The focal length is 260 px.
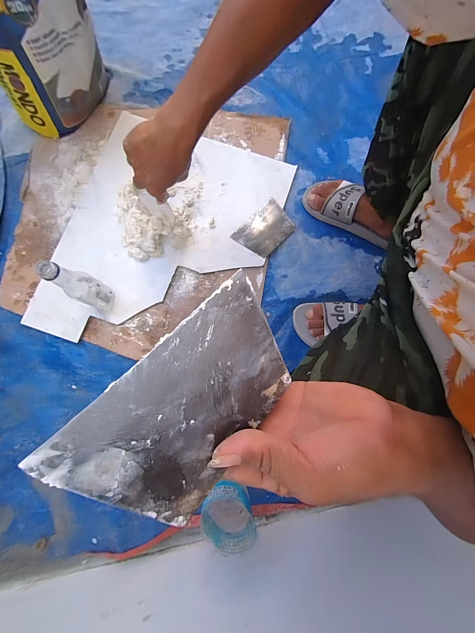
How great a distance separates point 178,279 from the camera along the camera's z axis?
2.059ft

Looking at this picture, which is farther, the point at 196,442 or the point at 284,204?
the point at 284,204

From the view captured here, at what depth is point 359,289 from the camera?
24.44 inches

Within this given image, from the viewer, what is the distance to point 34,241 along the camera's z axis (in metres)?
0.648

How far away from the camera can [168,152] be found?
337 mm

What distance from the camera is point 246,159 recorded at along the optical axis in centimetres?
68.6

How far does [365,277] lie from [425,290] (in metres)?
0.372

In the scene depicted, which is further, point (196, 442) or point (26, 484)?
point (26, 484)

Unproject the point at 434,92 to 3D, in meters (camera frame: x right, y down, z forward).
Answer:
(0.280, -0.318, 0.366)

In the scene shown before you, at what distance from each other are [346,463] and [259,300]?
49.3 cm

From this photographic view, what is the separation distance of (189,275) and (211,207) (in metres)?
0.184

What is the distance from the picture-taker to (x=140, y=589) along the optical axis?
0.459 m

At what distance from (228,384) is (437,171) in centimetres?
29.6

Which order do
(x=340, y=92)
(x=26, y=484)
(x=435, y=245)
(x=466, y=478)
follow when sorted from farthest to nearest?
(x=340, y=92), (x=26, y=484), (x=435, y=245), (x=466, y=478)

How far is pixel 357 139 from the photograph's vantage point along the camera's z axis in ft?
2.380

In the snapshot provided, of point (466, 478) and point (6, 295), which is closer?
point (466, 478)

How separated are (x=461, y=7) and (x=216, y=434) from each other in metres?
0.396

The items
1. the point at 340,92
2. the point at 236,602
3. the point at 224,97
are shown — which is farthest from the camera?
the point at 340,92

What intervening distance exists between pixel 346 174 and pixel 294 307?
0.401m

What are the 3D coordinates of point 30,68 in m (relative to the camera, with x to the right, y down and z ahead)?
(-0.441, -0.529, 0.548)

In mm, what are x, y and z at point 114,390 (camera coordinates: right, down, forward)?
(-60, 36, 126)

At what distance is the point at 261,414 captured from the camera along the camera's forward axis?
17.9 centimetres

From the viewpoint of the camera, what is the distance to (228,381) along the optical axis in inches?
6.36
